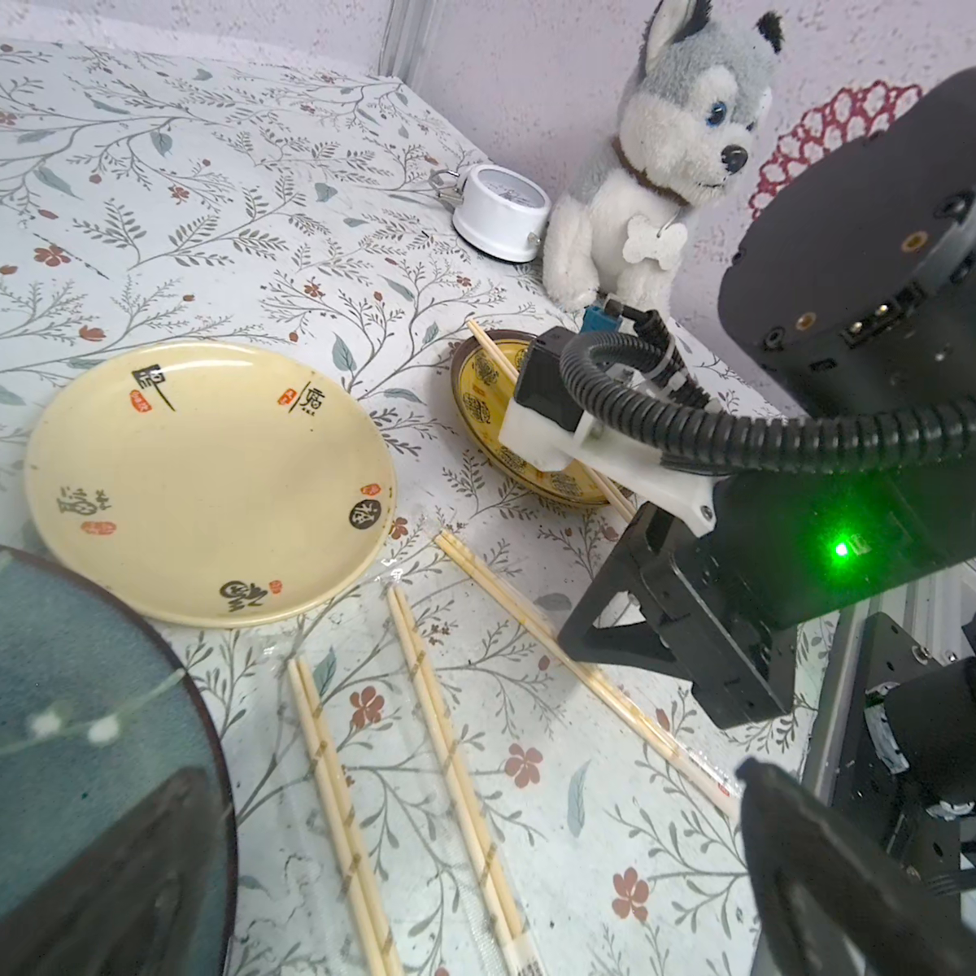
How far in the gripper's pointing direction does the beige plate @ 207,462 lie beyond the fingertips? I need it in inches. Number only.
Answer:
6.7
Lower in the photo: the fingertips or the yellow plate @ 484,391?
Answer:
the fingertips
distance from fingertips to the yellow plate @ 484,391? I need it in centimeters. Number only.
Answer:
30.2
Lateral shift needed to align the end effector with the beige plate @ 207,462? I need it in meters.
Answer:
left by 0.132
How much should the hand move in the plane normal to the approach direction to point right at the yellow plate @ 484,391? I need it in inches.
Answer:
left by 0.2 and down by 1.2
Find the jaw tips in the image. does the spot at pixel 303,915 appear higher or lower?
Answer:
lower
